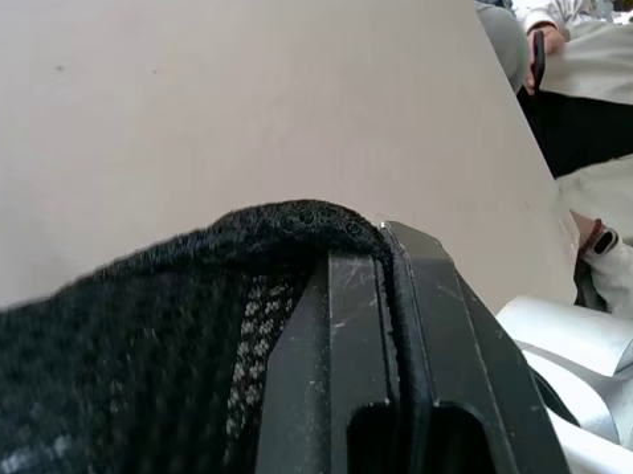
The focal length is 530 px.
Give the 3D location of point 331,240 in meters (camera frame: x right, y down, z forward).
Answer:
(0.002, 0.000, 0.081)

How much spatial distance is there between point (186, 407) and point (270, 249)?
2.9 centimetres

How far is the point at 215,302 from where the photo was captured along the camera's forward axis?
0.311 ft

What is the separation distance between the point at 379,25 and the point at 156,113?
212mm

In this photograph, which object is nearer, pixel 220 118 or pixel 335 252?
pixel 335 252

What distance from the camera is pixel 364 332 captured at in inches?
2.55

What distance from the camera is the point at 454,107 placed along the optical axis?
1.311ft

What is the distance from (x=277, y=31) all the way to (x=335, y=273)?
0.201 m

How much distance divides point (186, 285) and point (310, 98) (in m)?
0.172

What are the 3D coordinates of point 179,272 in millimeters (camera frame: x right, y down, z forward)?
(-26, 7, 101)

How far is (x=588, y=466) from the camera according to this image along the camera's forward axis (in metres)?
0.108

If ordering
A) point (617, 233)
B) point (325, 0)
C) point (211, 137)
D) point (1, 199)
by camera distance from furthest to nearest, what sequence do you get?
1. point (617, 233)
2. point (325, 0)
3. point (211, 137)
4. point (1, 199)

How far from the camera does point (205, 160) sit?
18.7cm

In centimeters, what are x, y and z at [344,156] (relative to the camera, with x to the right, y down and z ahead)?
(1.4, -4.0, 25.9)

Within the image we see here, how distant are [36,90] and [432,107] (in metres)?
0.275

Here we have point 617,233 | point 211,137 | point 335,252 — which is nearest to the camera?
point 335,252

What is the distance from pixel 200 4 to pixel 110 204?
4.07 inches

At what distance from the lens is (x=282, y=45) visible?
9.66 inches

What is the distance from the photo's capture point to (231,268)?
99 millimetres

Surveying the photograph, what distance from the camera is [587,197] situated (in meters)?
0.896

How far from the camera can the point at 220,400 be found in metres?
0.083

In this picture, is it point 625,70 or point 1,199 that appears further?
point 625,70

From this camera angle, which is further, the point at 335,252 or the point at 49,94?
the point at 49,94
